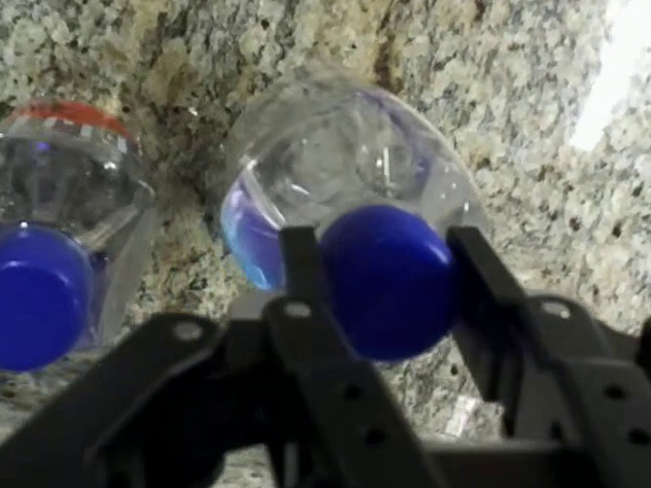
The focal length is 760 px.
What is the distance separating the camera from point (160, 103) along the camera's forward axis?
1.105 ft

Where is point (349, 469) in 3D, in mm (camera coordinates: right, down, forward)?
(2, 25, 85)

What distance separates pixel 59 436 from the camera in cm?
9.5

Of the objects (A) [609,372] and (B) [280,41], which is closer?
(A) [609,372]

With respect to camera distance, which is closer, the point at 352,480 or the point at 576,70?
the point at 352,480

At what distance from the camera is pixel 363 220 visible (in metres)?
0.167

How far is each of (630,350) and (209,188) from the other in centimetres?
25.0

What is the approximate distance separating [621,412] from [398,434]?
2.9 centimetres

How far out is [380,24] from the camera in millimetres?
353

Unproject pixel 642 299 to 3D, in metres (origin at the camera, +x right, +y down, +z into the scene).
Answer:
(0.172, 0.030, 0.437)

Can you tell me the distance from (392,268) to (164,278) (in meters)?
0.219

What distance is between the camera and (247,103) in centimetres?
34.7

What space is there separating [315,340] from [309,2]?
0.253m

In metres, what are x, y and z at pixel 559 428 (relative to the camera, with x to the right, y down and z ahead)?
(0.032, 0.025, 0.110)

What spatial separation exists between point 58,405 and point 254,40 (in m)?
0.264

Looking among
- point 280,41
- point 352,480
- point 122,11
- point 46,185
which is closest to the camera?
point 352,480

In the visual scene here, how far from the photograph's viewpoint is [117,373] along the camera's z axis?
110 millimetres

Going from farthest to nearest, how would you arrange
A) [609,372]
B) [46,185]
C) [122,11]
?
[122,11] > [46,185] > [609,372]

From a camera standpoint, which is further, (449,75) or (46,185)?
(449,75)

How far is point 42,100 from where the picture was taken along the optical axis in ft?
1.058

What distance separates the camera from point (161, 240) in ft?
1.167

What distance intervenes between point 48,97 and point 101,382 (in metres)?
0.249

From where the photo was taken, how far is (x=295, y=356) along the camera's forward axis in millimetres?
113
